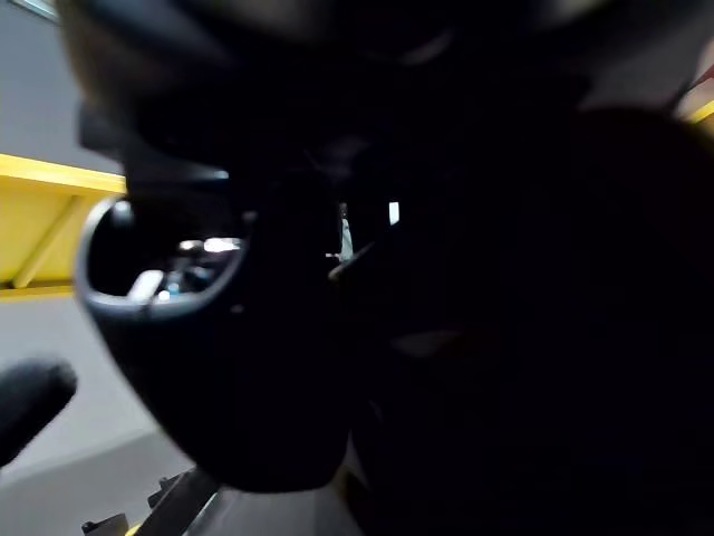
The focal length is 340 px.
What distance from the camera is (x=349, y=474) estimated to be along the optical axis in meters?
0.07

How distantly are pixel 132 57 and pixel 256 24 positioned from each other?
17 mm

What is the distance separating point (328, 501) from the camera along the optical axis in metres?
0.07

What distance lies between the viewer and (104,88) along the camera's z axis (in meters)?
0.04

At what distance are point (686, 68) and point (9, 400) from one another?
0.521ft

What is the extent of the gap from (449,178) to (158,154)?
44mm

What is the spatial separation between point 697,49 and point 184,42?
0.234 ft

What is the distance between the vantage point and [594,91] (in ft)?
0.15

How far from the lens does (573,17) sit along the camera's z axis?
3.9cm

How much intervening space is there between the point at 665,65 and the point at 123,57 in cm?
7.3

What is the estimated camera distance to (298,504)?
3.96 inches

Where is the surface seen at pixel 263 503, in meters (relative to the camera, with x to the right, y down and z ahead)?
(-0.035, 0.079, 0.117)

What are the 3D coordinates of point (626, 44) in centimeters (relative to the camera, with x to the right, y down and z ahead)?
(3.4, -3.0, 4.3)

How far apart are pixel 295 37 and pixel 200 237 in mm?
32

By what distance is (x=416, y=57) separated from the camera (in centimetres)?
4.3

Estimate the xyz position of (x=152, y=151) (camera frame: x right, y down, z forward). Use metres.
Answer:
(-0.029, -0.017, 0.046)

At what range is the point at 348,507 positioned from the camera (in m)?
0.07

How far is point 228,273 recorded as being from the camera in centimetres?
4.2
